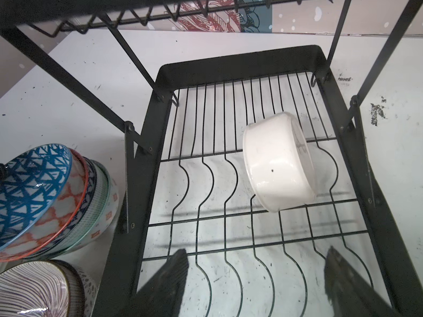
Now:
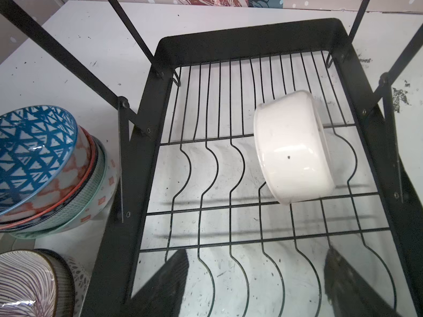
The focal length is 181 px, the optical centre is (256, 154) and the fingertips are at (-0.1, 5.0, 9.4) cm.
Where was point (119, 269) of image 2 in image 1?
[124, 276]
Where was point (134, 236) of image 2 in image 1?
[137, 246]
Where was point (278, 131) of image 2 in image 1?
[262, 148]
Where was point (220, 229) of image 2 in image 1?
[216, 237]
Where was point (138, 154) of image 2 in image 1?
[141, 171]
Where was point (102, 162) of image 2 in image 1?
[105, 181]
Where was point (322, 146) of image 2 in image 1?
[301, 160]
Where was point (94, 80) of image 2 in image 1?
[103, 107]
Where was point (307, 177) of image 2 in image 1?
[289, 188]
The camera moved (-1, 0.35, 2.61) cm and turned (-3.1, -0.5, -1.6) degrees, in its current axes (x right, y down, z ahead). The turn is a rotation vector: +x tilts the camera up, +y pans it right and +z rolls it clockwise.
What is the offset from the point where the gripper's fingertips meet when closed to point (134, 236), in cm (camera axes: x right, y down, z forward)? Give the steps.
Same point in image 1: (137, 246)
Lens distortion: small
With the camera's turn undone = (137, 246) rotated by (3.1, 0.5, 1.6) degrees = (140, 230)
Disparity in x = 140 - 134 = 6 px, too small to triangulate
Depth by eye ≈ 19.6 cm
Right of the camera ≈ -13.3 cm
Down from the camera ≈ 8.4 cm
From the fingertips = (right, down, depth) - fingertips = (-13.3, 8.4, 19.6) - (-0.1, 5.0, 9.4) = (-13.2, 3.4, 10.2) cm
Would closing now pinch that exact spot? no
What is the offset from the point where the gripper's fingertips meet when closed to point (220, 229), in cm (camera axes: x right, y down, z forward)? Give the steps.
Same point in image 1: (216, 237)
Lens distortion: small
With the camera's turn undone = (216, 237) rotated by (3.1, 0.5, 1.6) degrees = (216, 224)
Disparity in y = 224 - 229 = -5 px, too small to triangulate
Depth by eye ≈ 21.9 cm
Right of the camera ≈ -4.3 cm
Down from the camera ≈ 8.5 cm
From the fingertips = (right, down, depth) - fingertips = (-4.3, 8.5, 21.9) - (-0.1, 5.0, 9.4) = (-4.2, 3.5, 12.5) cm
Would closing now pinch that exact spot? no
